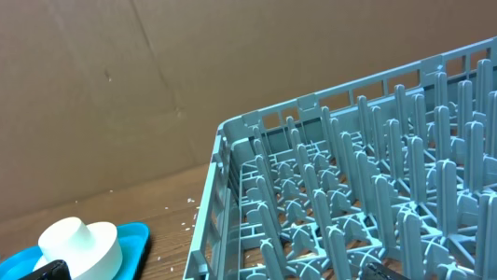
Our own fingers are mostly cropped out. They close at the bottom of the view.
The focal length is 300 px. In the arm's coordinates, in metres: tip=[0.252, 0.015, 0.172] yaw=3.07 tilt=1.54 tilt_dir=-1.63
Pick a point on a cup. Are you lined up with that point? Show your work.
Cup: at (88, 246)
Spot straight below the gripper: below the picture
Offset right in the picture ≈ -0.220 m
Offset up in the picture ≈ 0.233 m
Picture right, in the arm's axes = (cos(yaw), sin(yaw)) = (cos(3.07), sin(3.07)) = (-0.997, 0.072)
Picture up, in the arm's axes = (-sin(yaw), cos(yaw)) = (-0.072, -0.997)
Move = offset right × picture right + offset up × picture up = -0.220 × (-0.997, 0.072) + 0.233 × (-0.072, -0.997) = (0.203, -0.248) m
New position = tip + move = (0.252, 0.015) + (0.203, -0.248) = (0.455, -0.233) m
Distance to move = √(0.203² + (-0.248)²) = 0.320 m
Lined up (within 0.02 m)? 0.320 ≥ 0.02, so no
